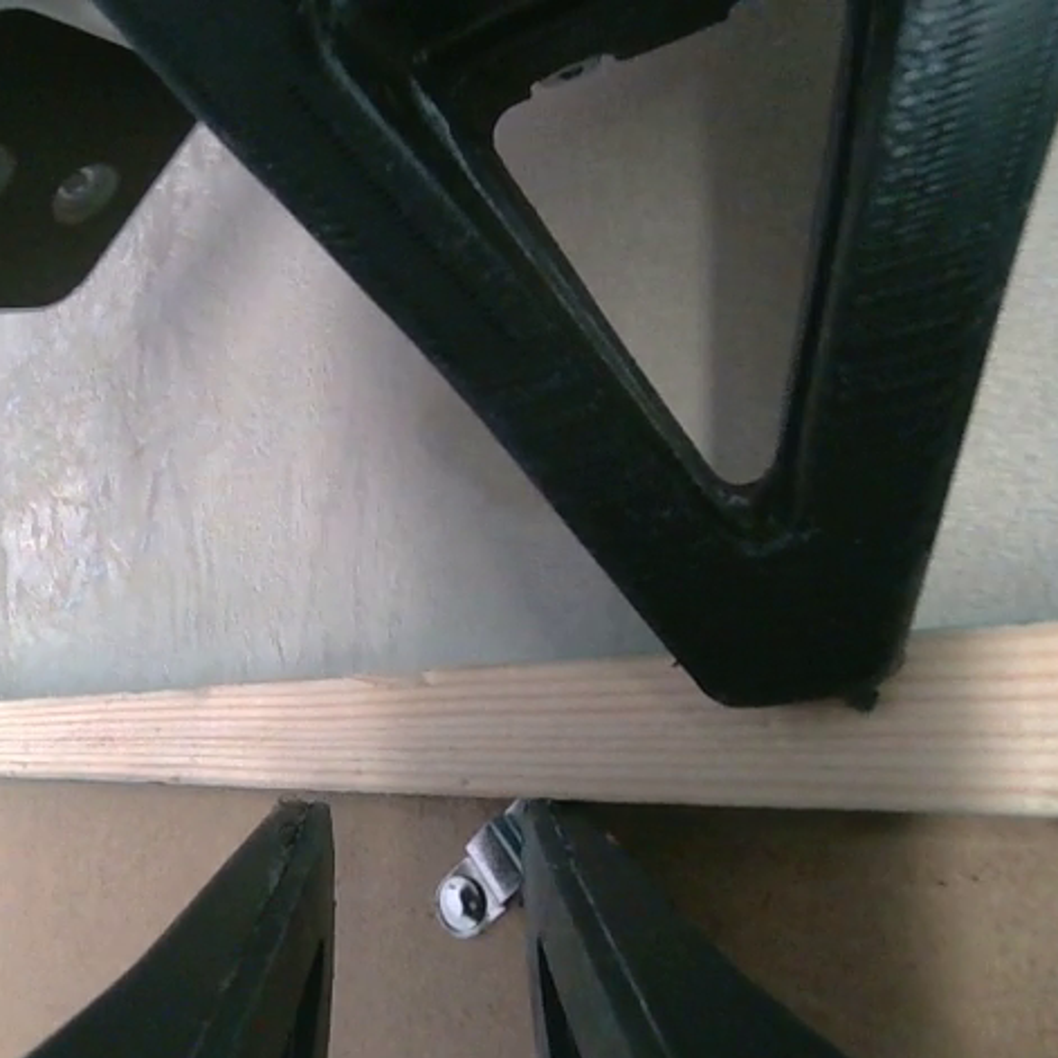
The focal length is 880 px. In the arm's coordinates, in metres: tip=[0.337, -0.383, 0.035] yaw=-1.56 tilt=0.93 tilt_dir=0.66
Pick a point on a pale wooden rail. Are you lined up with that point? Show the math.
Pale wooden rail: pixel (1000, 719)
Spot straight below the gripper: (508, 842)
Gap right in the image ~ 0.054 m
Gap up in the image ~ 0.012 m
Image right, in the arm's axes = (cos(yaw), sin(yaw)) = (cos(-1.56), sin(-1.56)) = (0.011, -1.000)
Image up, in the arm's axes = (-sin(yaw), cos(yaw)) = (1.000, 0.011)
Move = gap right * image right + gap up * image up = 0.054 * (0.011, -1.000) + 0.012 * (1.000, 0.011) = (0.013, -0.054) m
Goal = tip + move = (0.337, -0.383) + (0.013, -0.054) = (0.350, -0.437) m
Length of the move = sqrt(0.013**2 + (-0.054)**2) = 0.056 m
Lined up (within 0.02 m)? 0.056 >= 0.02, so no
